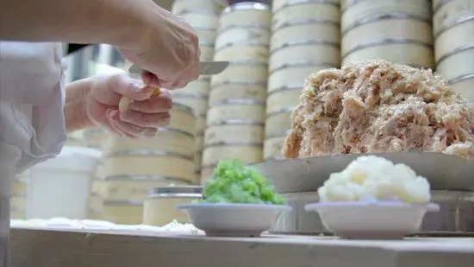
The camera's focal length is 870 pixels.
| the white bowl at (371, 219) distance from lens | 1.1 meters |
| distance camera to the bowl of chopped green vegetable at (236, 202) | 1.2 meters |
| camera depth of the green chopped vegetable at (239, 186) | 1.2 meters |
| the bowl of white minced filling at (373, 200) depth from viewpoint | 1.1 meters |
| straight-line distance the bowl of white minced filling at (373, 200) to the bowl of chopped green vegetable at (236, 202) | 0.2 meters |
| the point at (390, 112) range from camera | 1.6 meters |
